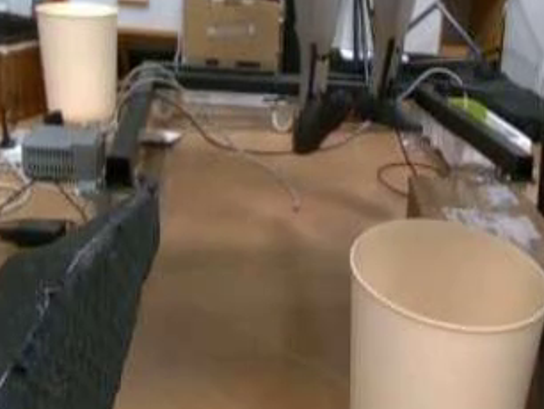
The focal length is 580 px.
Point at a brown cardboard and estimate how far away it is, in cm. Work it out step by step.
Pixel: (232, 25)
Endpoints: (184, 24), (280, 31)
Apparent size = √((280 - 184)² + (31 - 24)²) = 96 px
Physical size ≈ 34.4 cm
Distance from the camera = focal length × physical size / apparent size = 580 × 34.4 / 96 = 207.8 cm
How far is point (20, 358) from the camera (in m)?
0.073
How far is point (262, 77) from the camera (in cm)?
196.1
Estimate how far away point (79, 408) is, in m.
0.088
